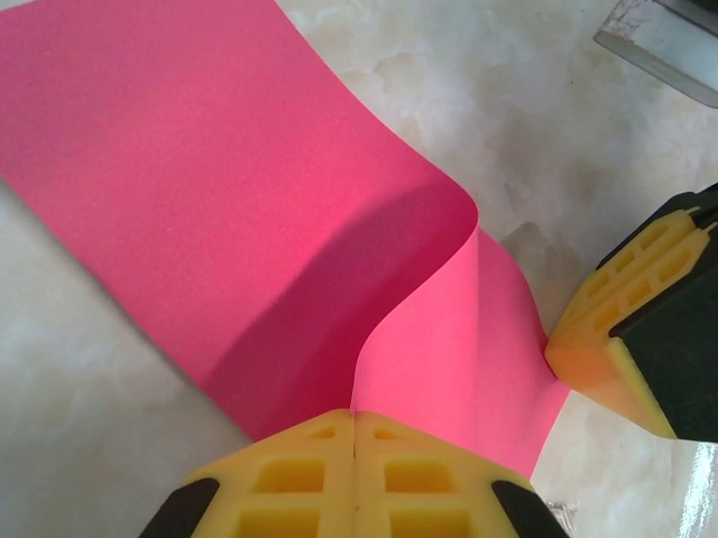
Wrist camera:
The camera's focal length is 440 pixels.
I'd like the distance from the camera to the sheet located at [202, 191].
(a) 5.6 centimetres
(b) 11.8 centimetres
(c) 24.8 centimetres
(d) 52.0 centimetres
(b) 11.8 centimetres

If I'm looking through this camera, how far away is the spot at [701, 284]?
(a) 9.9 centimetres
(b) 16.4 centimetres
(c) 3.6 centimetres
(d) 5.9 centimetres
(a) 9.9 centimetres

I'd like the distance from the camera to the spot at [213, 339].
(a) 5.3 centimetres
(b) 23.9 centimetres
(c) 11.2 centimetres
(c) 11.2 centimetres

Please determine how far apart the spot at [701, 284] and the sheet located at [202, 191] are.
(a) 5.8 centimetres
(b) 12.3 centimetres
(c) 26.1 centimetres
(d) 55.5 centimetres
(b) 12.3 centimetres

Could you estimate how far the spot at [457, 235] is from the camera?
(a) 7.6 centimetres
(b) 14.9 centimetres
(b) 14.9 centimetres

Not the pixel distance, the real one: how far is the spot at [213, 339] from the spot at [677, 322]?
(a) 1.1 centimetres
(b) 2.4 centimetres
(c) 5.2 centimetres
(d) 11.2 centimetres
(d) 11.2 centimetres

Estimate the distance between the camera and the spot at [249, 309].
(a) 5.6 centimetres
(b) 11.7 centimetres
(b) 11.7 centimetres

